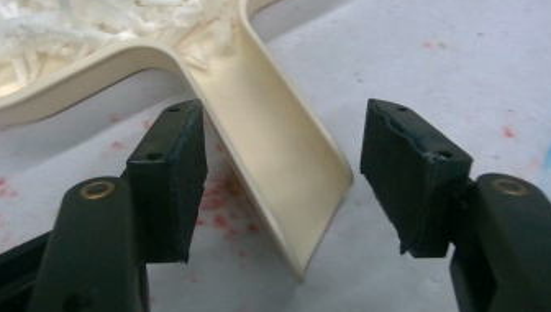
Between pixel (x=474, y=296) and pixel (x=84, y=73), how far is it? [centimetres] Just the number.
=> 11.8
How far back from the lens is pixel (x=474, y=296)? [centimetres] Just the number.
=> 6.4
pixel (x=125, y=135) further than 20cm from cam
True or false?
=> False
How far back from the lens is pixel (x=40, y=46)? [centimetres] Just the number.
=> 10.8
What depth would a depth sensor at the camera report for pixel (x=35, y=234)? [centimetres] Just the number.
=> 10.9
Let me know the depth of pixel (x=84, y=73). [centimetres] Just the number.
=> 11.0
